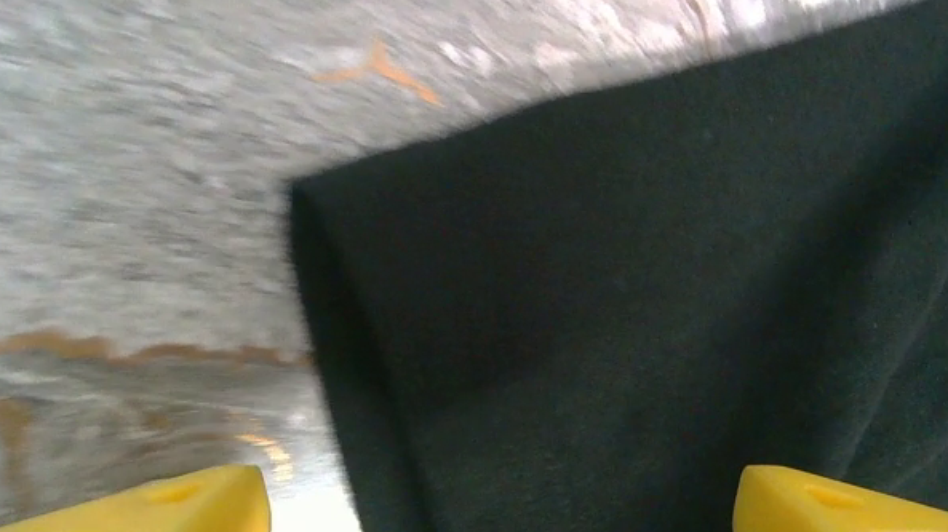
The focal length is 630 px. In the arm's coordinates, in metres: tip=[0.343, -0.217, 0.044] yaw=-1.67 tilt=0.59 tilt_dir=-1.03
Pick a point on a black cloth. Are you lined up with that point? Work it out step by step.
Black cloth: at (592, 304)
Where the gripper would land: (433, 441)
Gap right in the picture ≈ 0.035 m
Gap up in the picture ≈ 0.024 m
Picture right, in the arm's axes = (cos(yaw), sin(yaw)) = (cos(-1.67), sin(-1.67)) = (-0.099, -0.995)
Picture up, in the arm's axes = (-sin(yaw), cos(yaw)) = (0.995, -0.099)
Move = gap right × picture right + gap up × picture up = 0.035 × (-0.099, -0.995) + 0.024 × (0.995, -0.099) = (0.020, -0.037) m
Goal = tip + move = (0.343, -0.217) + (0.020, -0.037) = (0.363, -0.254) m
Length of the move = √(0.020² + (-0.037)²) = 0.042 m
Lined up (within 0.02 m)? 0.042 ≥ 0.02, so no
